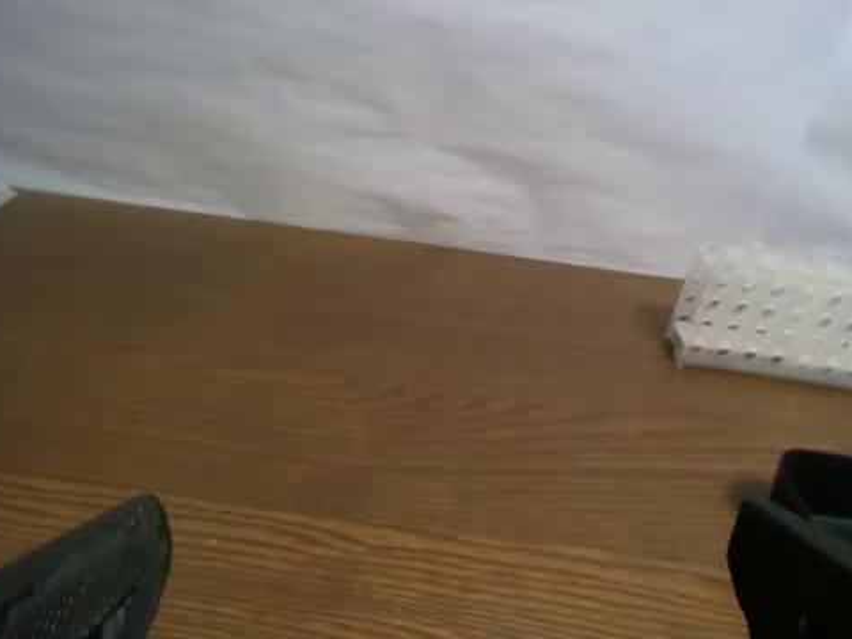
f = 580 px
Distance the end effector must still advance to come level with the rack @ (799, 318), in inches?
13.7

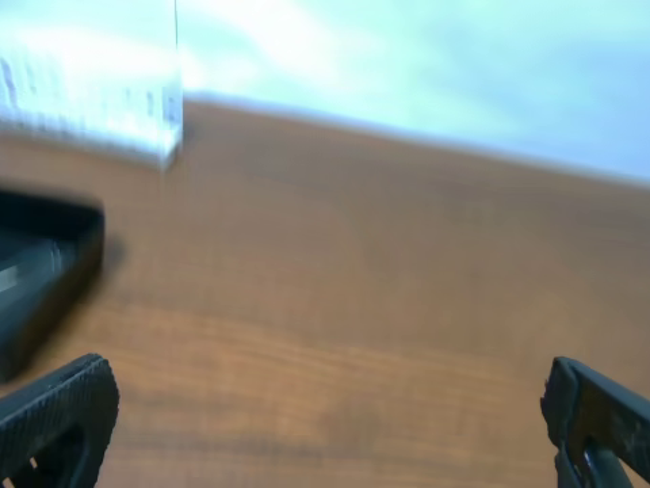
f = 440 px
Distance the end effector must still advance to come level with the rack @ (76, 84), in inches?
13.7

